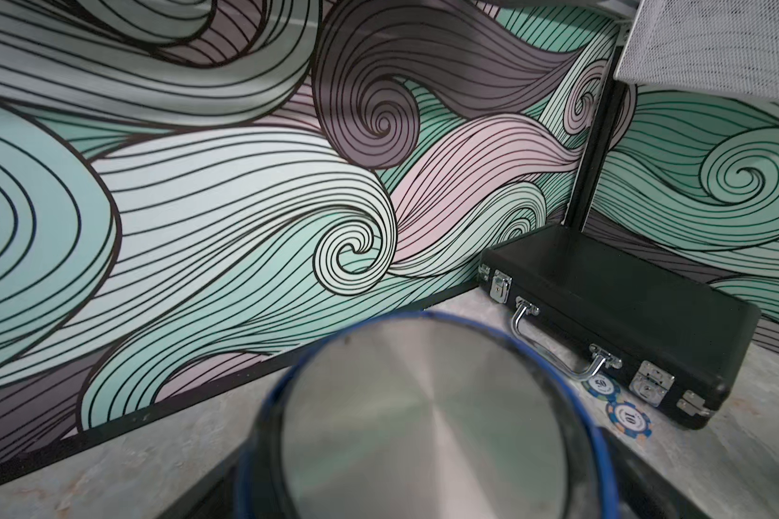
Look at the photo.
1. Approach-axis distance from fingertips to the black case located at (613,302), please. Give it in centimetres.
It's 25.5 cm.
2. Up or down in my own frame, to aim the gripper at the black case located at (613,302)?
The gripper should go down.
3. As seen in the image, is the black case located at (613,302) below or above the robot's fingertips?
The black case located at (613,302) appears above the robot's fingertips in the image.
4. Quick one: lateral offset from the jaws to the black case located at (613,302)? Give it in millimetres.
I'd say 221 mm to the right.
